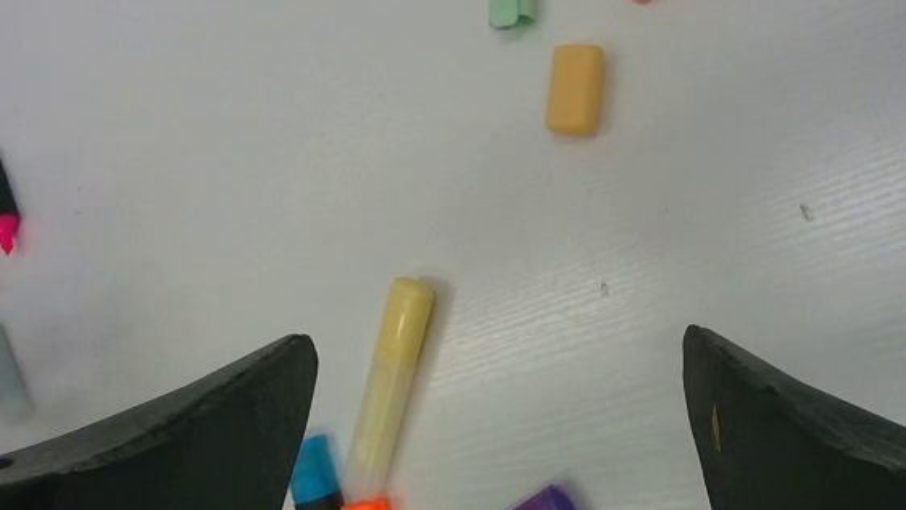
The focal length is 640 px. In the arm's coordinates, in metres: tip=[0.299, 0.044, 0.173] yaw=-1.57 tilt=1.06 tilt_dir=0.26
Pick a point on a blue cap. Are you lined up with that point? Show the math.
Blue cap: at (313, 480)
Spot straight below the gripper: (652, 343)
Gap right in the image ≈ -0.183 m
Gap up in the image ≈ -0.070 m
Image right, in the arm's axes = (cos(yaw), sin(yaw)) = (cos(-1.57), sin(-1.57)) = (0.001, -1.000)
Image up, in the arm's axes = (-sin(yaw), cos(yaw)) = (1.000, 0.001)
Move = gap right × image right + gap up × image up = -0.183 × (0.001, -1.000) + (-0.070) × (1.000, 0.001) = (-0.070, 0.183) m
Target = tip + move = (0.299, 0.044) + (-0.070, 0.183) = (0.229, 0.227) m
Distance to move = √((-0.070)² + 0.183²) = 0.196 m
Lined up (within 0.02 m)? 0.196 ≥ 0.02, so no
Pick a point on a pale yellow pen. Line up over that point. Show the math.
Pale yellow pen: at (410, 302)
Spot straight below the gripper: (652, 343)
Gap right in the image ≈ -0.116 m
Gap up in the image ≈ 0.022 m
Image right, in the arm's axes = (cos(yaw), sin(yaw)) = (cos(-1.57), sin(-1.57)) = (0.001, -1.000)
Image up, in the arm's axes = (-sin(yaw), cos(yaw)) = (1.000, 0.001)
Move = gap right × image right + gap up × image up = -0.116 × (0.001, -1.000) + 0.022 × (1.000, 0.001) = (0.022, 0.116) m
Target = tip + move = (0.299, 0.044) + (0.022, 0.116) = (0.321, 0.160) m
Distance to move = √(0.022² + 0.116²) = 0.118 m
Lined up before moving (within 0.02 m)? 0.118 ≥ 0.02, so no
